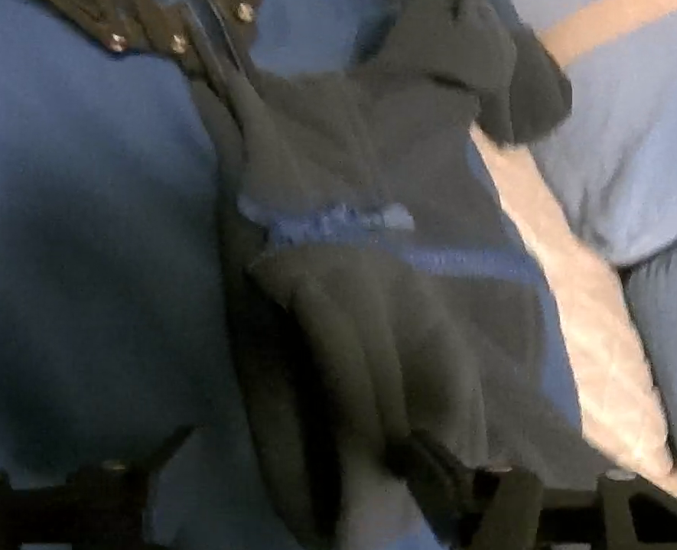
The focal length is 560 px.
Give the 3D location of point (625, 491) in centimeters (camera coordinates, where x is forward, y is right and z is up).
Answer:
(8.0, 4.7, -3.4)

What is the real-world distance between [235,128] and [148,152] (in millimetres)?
39

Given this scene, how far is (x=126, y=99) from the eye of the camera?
0.668 feet

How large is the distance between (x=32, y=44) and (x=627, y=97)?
0.429 metres

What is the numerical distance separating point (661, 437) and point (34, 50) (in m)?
0.481

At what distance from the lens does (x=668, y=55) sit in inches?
15.66

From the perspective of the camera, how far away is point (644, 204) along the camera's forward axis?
40.8 centimetres

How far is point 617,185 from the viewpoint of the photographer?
42.1 centimetres

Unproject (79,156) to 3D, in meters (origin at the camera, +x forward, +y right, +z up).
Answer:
(0.182, -0.089, 0.042)

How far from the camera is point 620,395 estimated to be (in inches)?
15.02

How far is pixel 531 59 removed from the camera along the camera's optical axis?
36.5 centimetres

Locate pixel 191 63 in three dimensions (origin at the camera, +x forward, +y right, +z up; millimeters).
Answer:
(225, -61, 90)

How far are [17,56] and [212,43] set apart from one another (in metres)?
0.083

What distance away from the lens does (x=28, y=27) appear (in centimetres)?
18.9

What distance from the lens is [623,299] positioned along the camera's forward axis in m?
0.459

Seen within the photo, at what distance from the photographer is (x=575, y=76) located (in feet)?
1.465

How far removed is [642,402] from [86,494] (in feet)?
1.409
